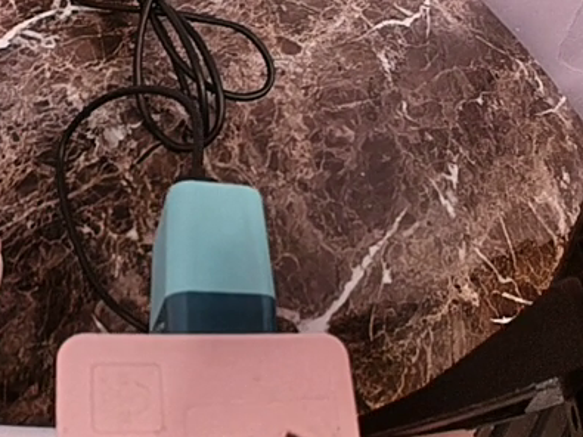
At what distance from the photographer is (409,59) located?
36.3 centimetres

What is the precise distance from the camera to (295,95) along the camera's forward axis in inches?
11.54

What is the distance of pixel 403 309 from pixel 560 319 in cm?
16.8

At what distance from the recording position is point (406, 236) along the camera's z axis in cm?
28.7

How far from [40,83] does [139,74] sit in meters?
0.050

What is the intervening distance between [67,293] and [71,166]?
60 mm

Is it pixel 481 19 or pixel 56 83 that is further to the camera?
pixel 481 19

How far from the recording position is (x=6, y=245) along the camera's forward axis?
7.35 inches

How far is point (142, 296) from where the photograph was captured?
0.675 feet

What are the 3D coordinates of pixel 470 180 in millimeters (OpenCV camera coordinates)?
(123, -27, 336)

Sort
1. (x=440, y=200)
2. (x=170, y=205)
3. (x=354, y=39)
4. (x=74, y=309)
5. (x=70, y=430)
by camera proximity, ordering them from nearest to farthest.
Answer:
(x=70, y=430), (x=170, y=205), (x=74, y=309), (x=440, y=200), (x=354, y=39)

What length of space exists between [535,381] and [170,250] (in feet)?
0.294

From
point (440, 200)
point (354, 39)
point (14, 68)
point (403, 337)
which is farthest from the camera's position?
point (354, 39)

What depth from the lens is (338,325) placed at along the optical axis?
0.798 ft

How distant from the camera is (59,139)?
0.712ft

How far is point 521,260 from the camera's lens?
33.0 cm

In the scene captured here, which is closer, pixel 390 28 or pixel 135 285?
pixel 135 285

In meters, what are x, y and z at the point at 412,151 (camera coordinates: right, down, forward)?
(0.078, -0.043, 0.320)

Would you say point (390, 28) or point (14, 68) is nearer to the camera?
point (14, 68)

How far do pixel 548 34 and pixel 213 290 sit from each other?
1.863 ft

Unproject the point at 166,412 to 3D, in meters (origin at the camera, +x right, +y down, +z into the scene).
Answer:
(-0.022, 0.035, 0.084)

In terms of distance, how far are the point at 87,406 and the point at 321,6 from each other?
1.077 feet

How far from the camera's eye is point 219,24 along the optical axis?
28.0cm
